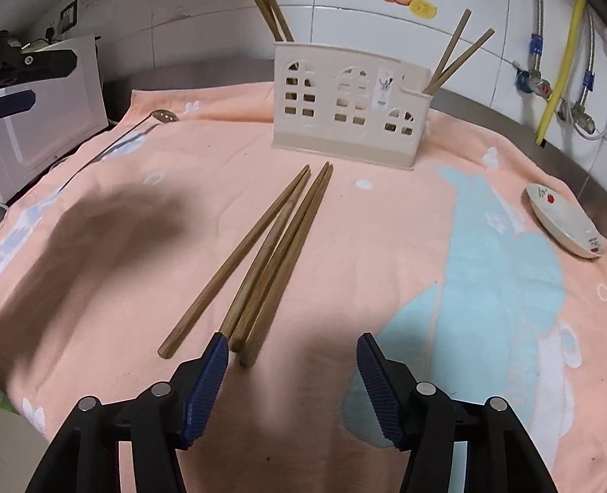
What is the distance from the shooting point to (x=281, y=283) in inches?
6.64

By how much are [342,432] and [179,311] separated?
0.386 ft

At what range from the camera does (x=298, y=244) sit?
7.73 inches

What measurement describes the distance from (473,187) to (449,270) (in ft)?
0.71

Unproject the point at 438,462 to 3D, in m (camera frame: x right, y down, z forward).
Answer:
(0.034, 0.051, 0.042)

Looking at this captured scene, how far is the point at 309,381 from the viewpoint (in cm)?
12.5

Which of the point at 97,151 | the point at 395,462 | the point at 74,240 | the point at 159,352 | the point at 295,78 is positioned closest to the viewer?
the point at 395,462

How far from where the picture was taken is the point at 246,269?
0.18m

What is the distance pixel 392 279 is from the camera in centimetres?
18.2

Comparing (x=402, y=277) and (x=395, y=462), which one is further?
(x=402, y=277)

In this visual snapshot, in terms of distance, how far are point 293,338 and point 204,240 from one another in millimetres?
104

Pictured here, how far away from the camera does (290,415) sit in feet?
0.36

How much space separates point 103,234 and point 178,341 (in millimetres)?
142

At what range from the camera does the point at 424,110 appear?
27.1cm

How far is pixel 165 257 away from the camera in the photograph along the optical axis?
0.587 feet

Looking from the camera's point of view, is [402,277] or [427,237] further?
[427,237]

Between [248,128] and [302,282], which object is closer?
[302,282]

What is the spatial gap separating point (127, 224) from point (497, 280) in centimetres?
33.8

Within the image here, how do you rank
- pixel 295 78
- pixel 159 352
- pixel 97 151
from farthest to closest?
1. pixel 97 151
2. pixel 295 78
3. pixel 159 352

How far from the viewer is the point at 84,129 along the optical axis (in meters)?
0.37

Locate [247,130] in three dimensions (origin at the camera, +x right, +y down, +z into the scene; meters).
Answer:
(-0.083, -0.179, 0.376)

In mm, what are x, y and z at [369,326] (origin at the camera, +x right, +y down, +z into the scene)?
(41, 48, 153)

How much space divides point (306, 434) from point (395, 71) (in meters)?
0.34
